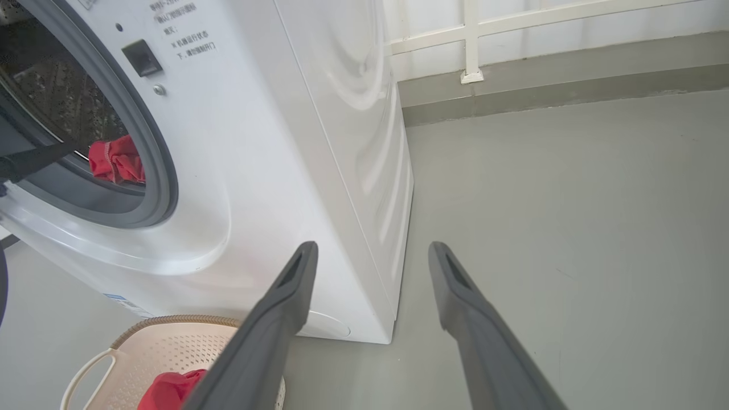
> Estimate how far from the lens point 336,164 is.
About 0.259 m.
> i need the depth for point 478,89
About 0.837 m.
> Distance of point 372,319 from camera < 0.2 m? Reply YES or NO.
NO.
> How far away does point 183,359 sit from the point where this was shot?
About 0.491 m.
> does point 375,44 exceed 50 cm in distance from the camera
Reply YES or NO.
NO.
